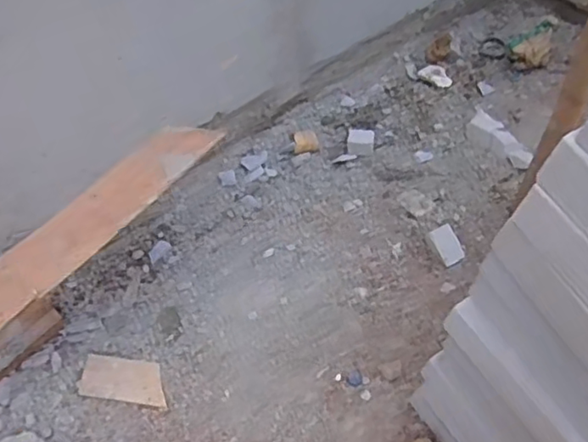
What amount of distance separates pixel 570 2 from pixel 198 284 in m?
1.809

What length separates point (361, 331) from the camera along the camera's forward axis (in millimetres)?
1517

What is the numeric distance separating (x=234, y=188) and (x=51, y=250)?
690 mm

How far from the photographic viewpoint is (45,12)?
1.310 metres

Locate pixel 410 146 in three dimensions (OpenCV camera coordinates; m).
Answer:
(0.367, -0.235, 1.937)

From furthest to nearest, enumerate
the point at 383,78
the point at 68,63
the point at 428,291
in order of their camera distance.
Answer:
the point at 383,78 > the point at 428,291 > the point at 68,63

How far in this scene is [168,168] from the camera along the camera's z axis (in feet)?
4.129

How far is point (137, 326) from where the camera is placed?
1.555 m

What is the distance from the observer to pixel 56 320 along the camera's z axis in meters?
1.547

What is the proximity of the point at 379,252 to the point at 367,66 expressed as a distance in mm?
774

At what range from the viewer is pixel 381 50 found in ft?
7.057

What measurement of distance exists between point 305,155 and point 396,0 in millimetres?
675

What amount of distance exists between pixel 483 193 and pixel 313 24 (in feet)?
2.461

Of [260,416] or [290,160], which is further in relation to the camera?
[290,160]

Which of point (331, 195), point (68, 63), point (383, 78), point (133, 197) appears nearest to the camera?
point (133, 197)

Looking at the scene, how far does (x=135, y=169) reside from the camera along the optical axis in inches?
51.77

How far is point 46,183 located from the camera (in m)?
1.490

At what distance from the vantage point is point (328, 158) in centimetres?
188.6

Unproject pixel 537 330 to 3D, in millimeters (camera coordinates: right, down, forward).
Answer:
(322, 144, 809)

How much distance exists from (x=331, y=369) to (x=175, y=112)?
778 mm

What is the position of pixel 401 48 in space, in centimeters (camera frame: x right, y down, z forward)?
(38.4, -61.2, 218.2)

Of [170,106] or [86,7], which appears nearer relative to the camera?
[86,7]

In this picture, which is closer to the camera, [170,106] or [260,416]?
[260,416]
